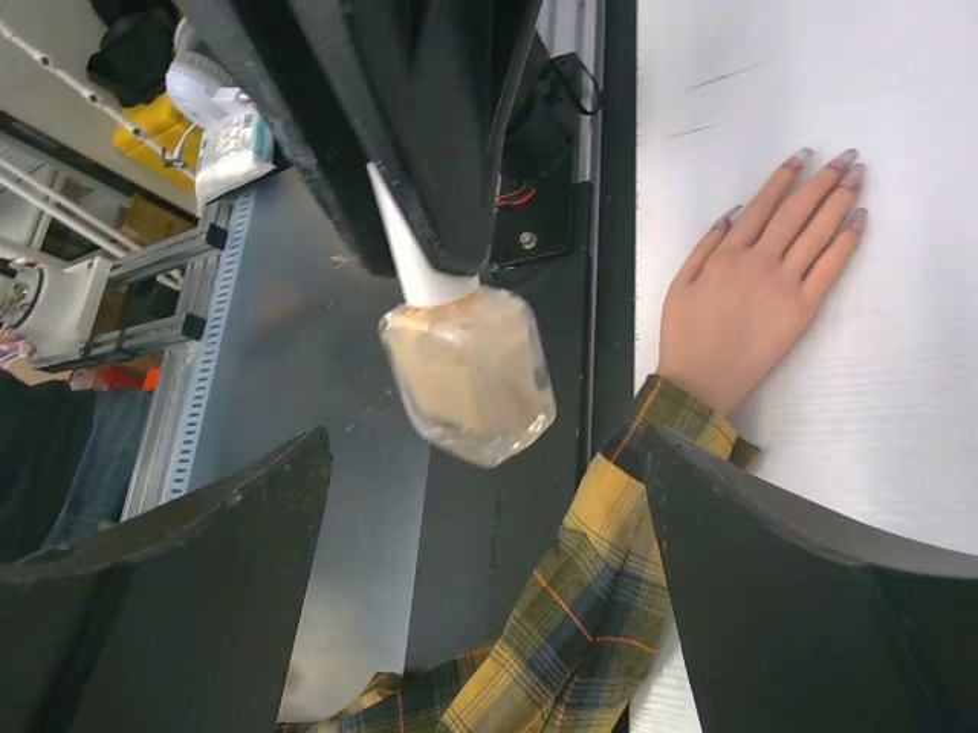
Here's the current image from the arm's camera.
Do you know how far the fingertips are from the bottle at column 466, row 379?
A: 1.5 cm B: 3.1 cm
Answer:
B
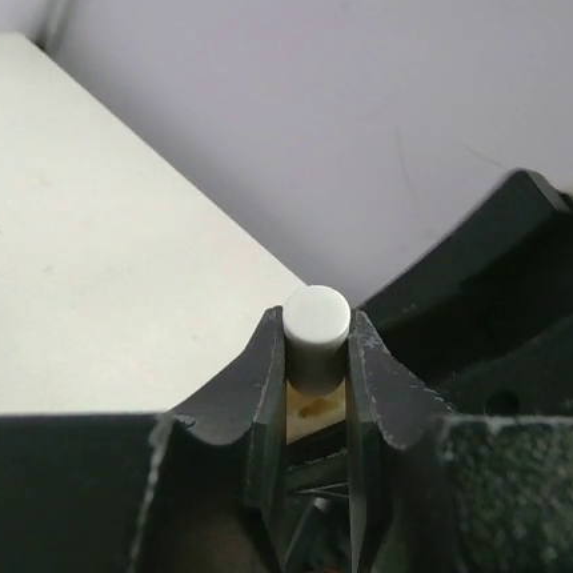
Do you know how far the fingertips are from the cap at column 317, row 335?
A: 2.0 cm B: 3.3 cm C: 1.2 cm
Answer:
B
